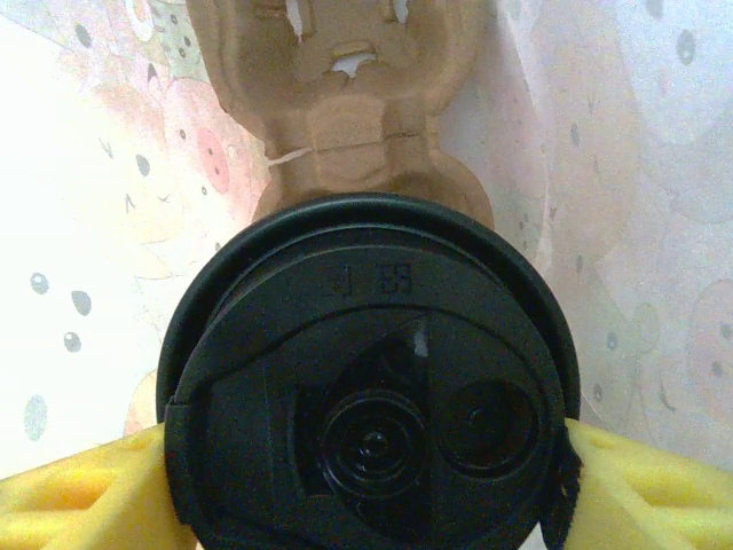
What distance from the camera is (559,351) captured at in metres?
0.095

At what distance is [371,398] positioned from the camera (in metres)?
0.074

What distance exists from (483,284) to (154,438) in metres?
0.065

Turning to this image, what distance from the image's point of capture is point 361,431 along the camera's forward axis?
7.6 centimetres

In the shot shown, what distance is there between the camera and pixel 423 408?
0.260ft

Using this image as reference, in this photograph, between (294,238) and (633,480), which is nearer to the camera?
(633,480)

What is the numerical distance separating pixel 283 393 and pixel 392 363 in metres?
0.020

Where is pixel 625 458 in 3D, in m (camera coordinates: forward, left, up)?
(0.072, -0.043, -0.029)

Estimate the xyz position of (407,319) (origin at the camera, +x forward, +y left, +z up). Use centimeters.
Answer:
(7.8, -0.8, -0.7)

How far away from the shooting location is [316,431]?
78 millimetres

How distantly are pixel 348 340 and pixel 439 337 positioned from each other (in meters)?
0.016

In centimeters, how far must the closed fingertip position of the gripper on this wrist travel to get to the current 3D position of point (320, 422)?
2.0

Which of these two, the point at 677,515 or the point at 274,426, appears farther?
the point at 274,426

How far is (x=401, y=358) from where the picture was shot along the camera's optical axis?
78 millimetres

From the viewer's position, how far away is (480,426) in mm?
80

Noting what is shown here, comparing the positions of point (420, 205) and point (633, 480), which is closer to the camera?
point (633, 480)

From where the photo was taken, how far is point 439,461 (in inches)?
3.13

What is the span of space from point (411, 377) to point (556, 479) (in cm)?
3.4

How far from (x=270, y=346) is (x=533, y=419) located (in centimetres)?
4.8

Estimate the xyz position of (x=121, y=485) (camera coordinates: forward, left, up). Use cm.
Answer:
(6.6, 3.5, -3.1)

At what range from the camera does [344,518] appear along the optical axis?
8.0 centimetres

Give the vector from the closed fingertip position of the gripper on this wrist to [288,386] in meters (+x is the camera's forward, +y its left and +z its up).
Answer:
(-0.015, 0.014, 0.016)

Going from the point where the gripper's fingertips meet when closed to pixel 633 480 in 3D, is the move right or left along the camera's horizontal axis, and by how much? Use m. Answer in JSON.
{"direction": "right", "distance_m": 0.040}
